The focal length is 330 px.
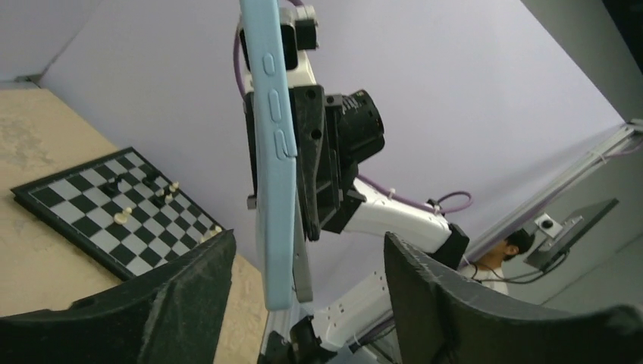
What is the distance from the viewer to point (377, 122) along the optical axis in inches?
13.49

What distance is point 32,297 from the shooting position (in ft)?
1.366

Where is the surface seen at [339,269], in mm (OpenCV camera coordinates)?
(36, 237, 913)

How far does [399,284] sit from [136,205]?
2.178 ft

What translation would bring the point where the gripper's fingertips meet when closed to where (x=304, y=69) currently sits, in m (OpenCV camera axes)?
(-0.010, -0.120, 0.121)

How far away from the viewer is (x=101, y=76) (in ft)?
2.436

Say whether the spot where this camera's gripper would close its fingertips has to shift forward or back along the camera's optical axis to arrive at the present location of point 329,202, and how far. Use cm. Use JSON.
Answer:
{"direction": "forward", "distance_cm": 11.1}

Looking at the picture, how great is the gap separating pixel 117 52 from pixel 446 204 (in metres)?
0.868

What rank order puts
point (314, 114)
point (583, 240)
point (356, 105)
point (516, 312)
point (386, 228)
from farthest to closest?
point (583, 240) > point (386, 228) > point (356, 105) > point (314, 114) > point (516, 312)

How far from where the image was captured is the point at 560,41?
2031 millimetres

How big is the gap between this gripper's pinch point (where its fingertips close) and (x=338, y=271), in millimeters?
799

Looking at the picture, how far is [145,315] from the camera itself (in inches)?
2.92

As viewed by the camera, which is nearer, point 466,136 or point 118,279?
point 118,279

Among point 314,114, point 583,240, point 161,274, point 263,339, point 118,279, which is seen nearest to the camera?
point 161,274

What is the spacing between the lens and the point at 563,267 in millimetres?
2643

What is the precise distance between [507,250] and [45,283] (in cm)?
179.3

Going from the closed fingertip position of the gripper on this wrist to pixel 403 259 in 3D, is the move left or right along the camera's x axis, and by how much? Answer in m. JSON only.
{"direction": "right", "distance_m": 0.035}

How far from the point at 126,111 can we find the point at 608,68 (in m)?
2.734

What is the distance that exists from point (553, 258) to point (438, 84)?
460mm

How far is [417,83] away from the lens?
76.9cm

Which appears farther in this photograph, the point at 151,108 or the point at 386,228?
the point at 151,108

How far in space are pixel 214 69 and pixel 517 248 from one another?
1.625 m

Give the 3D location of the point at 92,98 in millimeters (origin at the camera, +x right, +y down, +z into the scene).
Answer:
(-550, -203, 756)

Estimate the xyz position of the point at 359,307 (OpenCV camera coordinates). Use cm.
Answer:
(5.8, 21.4, 56.8)

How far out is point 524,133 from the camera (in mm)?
798

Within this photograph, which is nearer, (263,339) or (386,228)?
(386,228)

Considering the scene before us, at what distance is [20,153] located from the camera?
1.804ft
